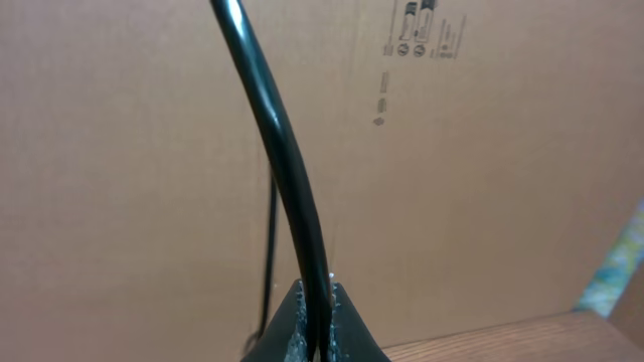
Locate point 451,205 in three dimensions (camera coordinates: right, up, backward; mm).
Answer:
(233, -44, -594)

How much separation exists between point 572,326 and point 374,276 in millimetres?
592

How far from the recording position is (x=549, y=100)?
0.543 meters

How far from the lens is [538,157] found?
0.593 m

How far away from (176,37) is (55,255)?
1.163 feet

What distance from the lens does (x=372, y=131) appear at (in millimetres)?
494

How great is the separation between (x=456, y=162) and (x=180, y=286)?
50.3 cm

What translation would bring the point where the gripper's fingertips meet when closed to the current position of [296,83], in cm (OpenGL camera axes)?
(-3.5, 16.5, -34.5)

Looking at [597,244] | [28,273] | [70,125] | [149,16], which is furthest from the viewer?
[597,244]

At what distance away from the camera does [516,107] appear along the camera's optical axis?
53.4 cm

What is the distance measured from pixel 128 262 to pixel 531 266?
0.803m

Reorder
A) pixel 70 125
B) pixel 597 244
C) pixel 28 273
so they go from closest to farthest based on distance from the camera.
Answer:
pixel 70 125 < pixel 28 273 < pixel 597 244

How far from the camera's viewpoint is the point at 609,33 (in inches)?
20.20

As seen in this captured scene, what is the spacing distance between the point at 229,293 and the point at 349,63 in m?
0.420

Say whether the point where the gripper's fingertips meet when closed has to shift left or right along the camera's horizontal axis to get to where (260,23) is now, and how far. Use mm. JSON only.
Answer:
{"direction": "left", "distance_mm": 76}

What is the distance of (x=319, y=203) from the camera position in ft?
1.729

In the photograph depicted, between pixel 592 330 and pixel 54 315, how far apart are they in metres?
1.145

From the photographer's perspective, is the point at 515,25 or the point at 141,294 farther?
the point at 141,294

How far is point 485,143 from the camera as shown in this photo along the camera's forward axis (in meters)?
0.552

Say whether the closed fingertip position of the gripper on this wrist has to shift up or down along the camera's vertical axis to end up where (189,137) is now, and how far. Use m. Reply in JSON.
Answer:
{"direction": "up", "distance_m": 0.093}

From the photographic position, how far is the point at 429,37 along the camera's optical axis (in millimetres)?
454

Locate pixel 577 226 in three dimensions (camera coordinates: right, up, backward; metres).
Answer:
(0.553, -0.099, -0.704)

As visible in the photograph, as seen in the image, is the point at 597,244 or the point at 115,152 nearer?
the point at 115,152

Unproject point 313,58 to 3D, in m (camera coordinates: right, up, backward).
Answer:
(-0.013, 0.162, -0.431)

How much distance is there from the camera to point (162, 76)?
0.399m

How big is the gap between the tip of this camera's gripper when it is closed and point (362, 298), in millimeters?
590

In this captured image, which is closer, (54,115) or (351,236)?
(54,115)
